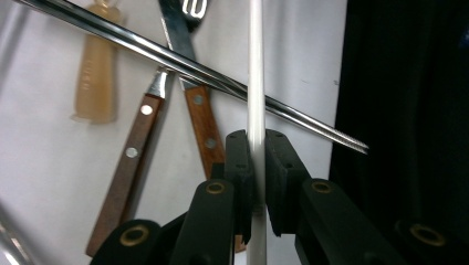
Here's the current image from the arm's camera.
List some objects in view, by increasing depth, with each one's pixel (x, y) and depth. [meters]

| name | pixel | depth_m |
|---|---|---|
| translucent plastic bottle | [95, 98] | 0.144 |
| shiny metal utensil | [64, 10] | 0.145 |

